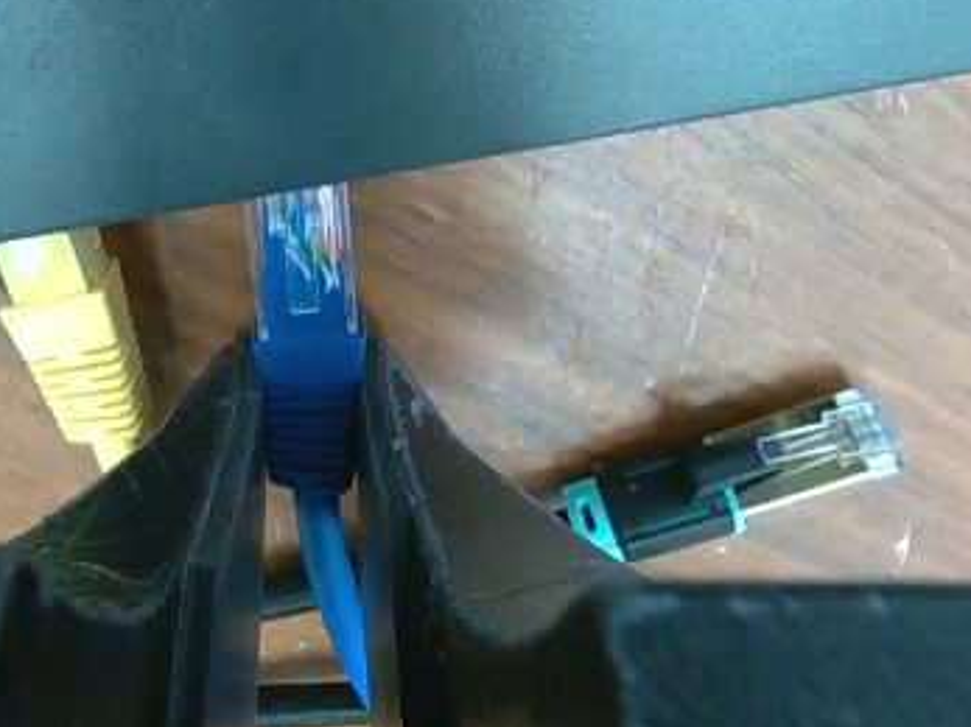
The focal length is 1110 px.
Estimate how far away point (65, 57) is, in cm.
10.6
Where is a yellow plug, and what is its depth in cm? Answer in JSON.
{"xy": [65, 314], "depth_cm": 12.9}
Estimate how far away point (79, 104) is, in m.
0.108
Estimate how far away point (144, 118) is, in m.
0.108
